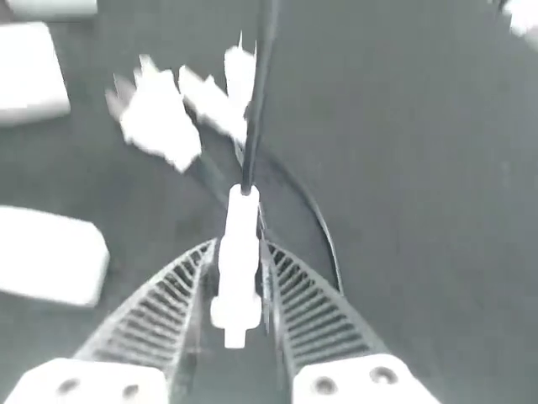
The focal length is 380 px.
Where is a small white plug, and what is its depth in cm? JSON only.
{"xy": [148, 109], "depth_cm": 22.5}
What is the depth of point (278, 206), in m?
0.24
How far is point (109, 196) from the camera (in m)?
0.21
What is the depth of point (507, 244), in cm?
28.7
